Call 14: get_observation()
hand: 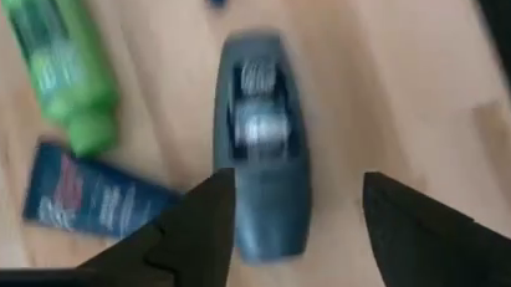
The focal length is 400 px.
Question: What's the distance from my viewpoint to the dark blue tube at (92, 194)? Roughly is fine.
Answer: about 21 centimeters

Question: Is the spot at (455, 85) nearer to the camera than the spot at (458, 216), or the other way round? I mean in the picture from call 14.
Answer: the spot at (458, 216)

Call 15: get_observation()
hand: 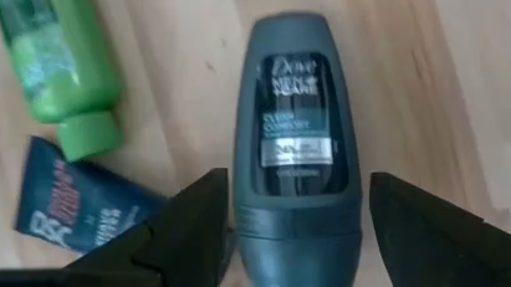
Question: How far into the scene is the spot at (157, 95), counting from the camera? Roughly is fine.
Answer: about 18 centimeters

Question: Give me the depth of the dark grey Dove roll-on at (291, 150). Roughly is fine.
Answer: about 14 centimeters

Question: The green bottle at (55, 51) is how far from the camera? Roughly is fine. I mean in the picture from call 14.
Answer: about 20 centimeters

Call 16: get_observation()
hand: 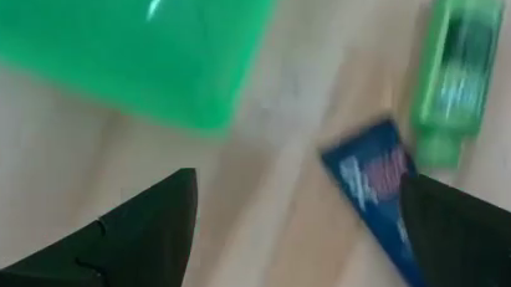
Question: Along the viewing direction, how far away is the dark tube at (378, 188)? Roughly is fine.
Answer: about 21 centimeters

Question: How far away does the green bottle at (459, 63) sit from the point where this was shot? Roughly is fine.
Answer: about 20 centimeters

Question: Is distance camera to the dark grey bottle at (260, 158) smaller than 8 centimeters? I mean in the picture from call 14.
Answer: no

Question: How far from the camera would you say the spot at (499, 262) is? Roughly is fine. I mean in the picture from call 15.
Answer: about 6 centimeters

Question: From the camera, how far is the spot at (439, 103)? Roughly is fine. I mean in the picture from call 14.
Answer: about 22 centimeters

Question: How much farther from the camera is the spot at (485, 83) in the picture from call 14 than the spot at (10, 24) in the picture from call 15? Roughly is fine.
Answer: 6 centimeters

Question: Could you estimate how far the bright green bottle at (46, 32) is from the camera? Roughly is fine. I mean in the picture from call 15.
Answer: about 16 centimeters

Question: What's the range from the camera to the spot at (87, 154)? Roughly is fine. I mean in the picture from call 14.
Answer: about 21 centimeters

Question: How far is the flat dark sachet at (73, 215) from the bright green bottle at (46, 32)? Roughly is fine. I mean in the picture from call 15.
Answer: about 8 centimeters

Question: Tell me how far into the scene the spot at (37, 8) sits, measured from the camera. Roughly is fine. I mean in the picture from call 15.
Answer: about 15 centimeters

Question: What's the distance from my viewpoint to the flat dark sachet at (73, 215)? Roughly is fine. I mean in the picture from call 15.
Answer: about 17 centimeters

